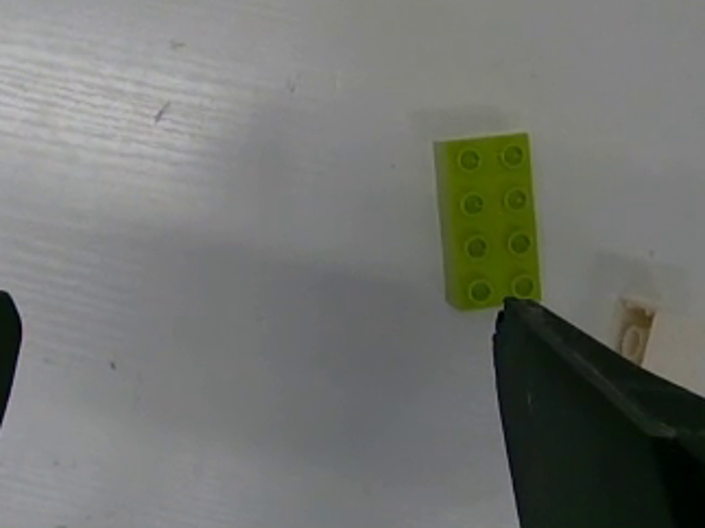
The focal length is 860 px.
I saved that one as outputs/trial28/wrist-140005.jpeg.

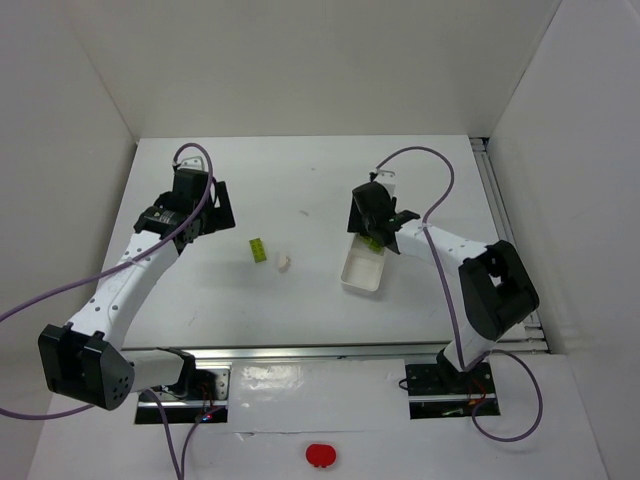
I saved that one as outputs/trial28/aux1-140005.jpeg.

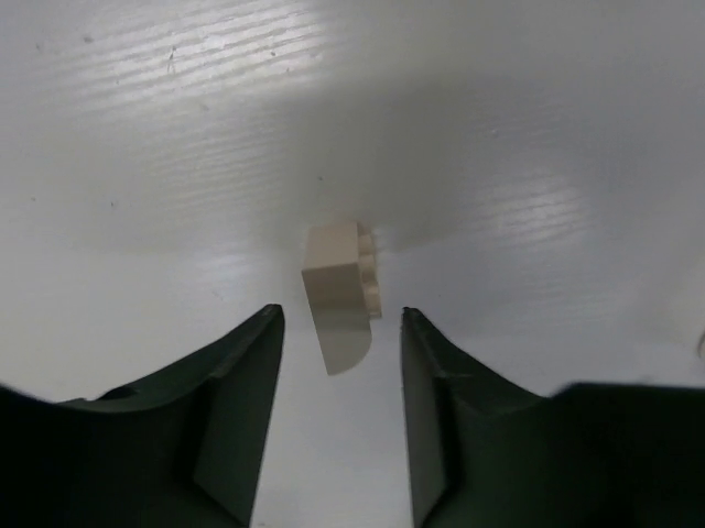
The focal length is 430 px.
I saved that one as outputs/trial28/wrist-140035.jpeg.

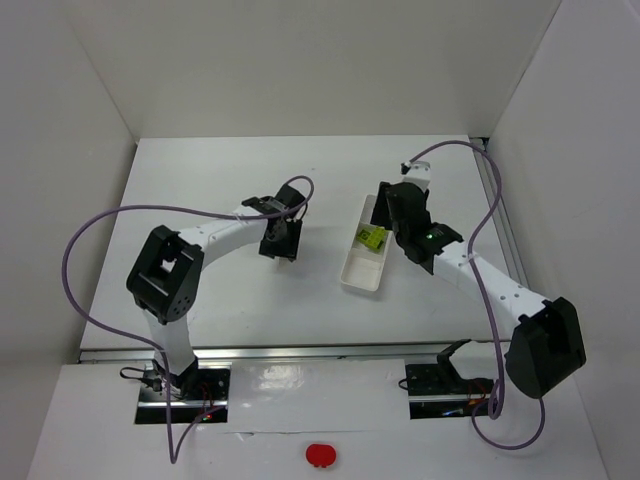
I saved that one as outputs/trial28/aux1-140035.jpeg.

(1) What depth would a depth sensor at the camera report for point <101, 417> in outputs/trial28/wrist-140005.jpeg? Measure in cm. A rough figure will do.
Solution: approx. 33 cm
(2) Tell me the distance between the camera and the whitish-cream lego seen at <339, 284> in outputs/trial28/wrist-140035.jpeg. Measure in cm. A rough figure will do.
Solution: approx. 14 cm
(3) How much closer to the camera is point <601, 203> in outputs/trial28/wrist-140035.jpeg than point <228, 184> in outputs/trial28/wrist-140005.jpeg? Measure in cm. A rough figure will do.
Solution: 16 cm
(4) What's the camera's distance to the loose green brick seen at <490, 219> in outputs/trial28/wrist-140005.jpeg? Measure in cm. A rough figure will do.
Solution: approx. 32 cm
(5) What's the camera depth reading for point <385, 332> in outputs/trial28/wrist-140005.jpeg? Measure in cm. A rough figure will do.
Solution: approx. 34 cm
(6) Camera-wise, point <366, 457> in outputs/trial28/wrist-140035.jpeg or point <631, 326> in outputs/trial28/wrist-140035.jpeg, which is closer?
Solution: point <631, 326> in outputs/trial28/wrist-140035.jpeg
